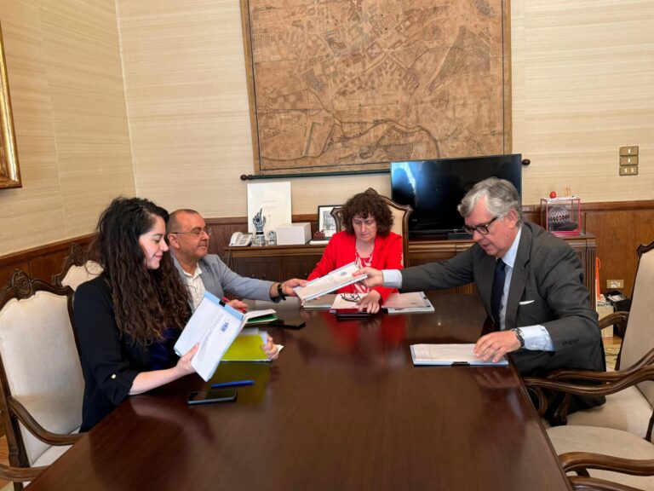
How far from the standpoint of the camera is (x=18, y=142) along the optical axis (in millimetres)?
3561

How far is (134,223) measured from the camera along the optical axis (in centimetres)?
197

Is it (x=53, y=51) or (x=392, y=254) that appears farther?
(x=53, y=51)

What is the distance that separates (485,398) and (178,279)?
122 cm

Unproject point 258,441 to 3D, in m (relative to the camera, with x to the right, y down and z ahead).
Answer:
(-0.17, 0.50, 1.40)

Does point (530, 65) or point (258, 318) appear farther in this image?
point (530, 65)

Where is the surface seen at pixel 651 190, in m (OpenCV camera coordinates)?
(2.65, -0.45, 4.52)

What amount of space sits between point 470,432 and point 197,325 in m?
0.88

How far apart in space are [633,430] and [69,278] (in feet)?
7.80

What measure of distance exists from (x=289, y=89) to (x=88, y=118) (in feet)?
5.48

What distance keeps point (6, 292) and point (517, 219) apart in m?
2.00

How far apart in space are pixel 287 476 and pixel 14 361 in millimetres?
1214

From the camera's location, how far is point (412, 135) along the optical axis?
4695 millimetres

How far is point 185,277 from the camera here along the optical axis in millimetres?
2736

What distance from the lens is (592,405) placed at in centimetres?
216

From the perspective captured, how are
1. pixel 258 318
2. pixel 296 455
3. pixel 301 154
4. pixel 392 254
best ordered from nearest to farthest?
pixel 296 455 → pixel 258 318 → pixel 392 254 → pixel 301 154

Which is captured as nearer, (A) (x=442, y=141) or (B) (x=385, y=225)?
(B) (x=385, y=225)

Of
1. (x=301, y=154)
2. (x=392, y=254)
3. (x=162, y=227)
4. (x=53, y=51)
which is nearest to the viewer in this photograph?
(x=162, y=227)

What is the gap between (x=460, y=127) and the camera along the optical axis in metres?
4.63

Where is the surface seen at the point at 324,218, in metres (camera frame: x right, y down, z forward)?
(-0.02, -0.23, 4.82)

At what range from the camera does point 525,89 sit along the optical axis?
14.9 ft

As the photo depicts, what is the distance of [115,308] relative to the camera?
1886 millimetres

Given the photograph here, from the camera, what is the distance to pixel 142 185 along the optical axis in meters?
5.15
